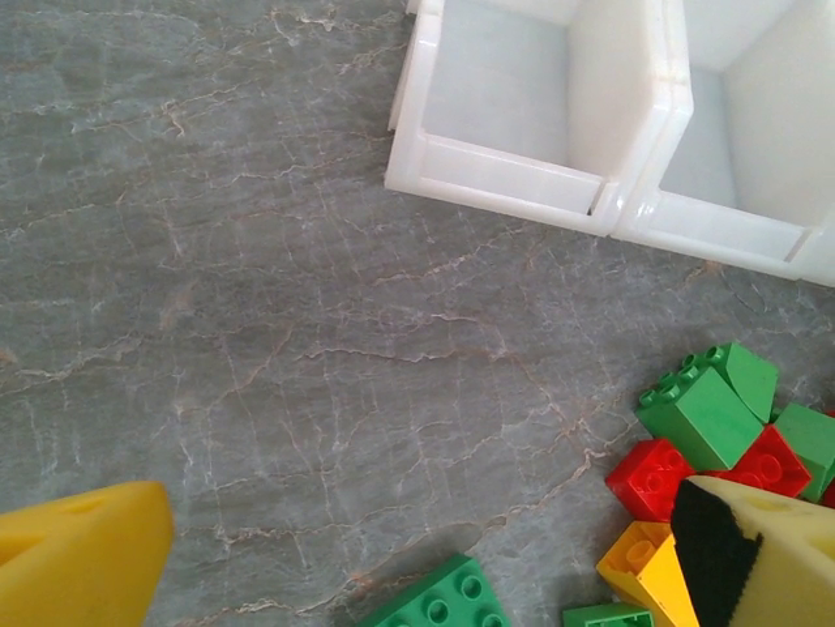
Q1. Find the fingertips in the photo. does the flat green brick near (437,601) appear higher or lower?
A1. lower

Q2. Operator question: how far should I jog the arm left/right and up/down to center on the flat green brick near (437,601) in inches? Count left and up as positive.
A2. (-0.3, -4.5)

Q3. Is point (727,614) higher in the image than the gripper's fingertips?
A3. no

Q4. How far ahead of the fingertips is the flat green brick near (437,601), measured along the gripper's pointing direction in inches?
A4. 2.4

